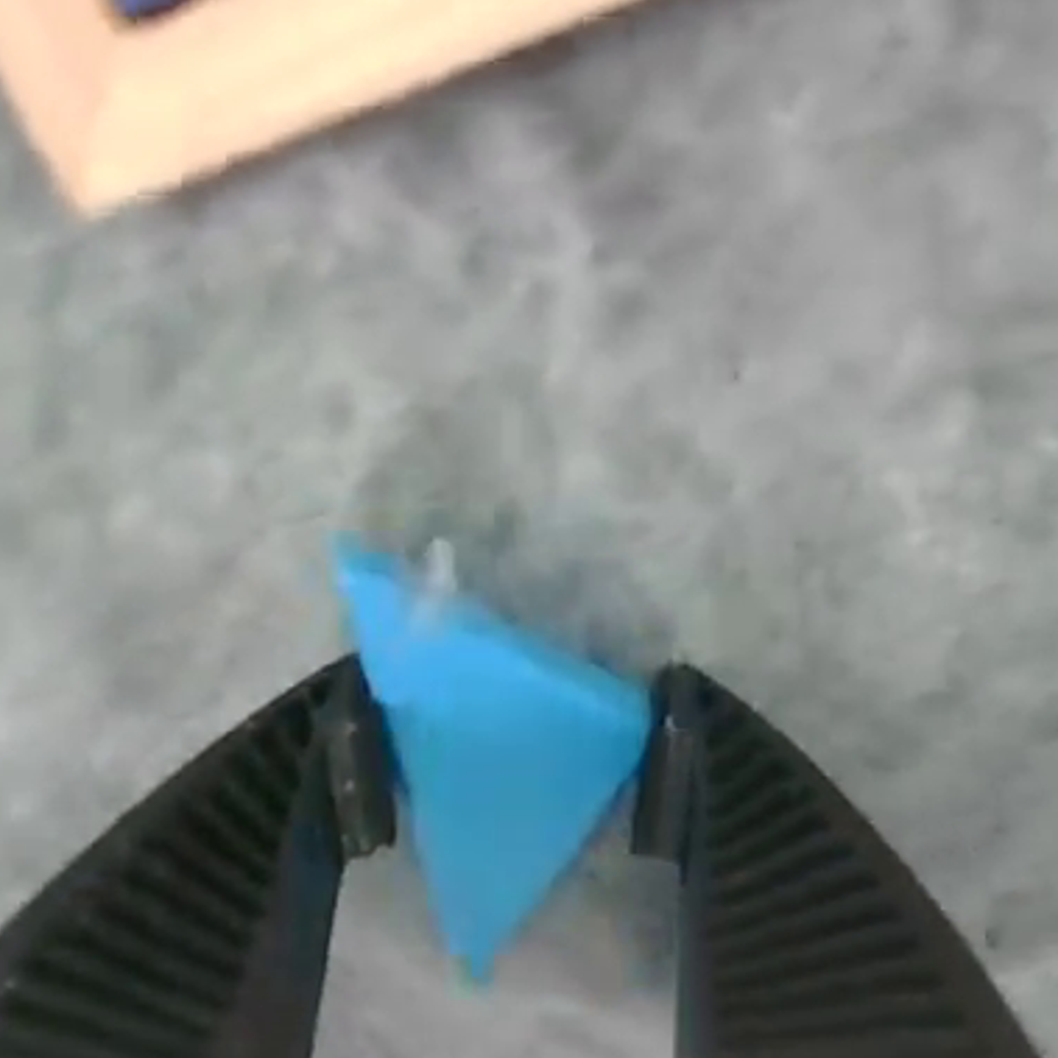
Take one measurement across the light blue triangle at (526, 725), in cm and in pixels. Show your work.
Real size: about 2.3 cm
Edges: (398, 763), (647, 690)
Size in pixels = sqrt((647 - 398)^2 + (763 - 690)^2) = 259 px
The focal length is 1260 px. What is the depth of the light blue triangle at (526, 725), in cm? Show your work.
Distance = focal length * real size / size in pixels = 1260 * 2.3 / 259 = 11.2 cm
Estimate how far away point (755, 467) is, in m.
0.108
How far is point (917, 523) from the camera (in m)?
0.110
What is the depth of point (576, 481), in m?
0.110
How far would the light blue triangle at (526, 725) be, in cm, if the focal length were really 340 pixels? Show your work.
Distance = focal length * real size / size in pixels = 340 * 2.3 / 259 = 3.0 cm
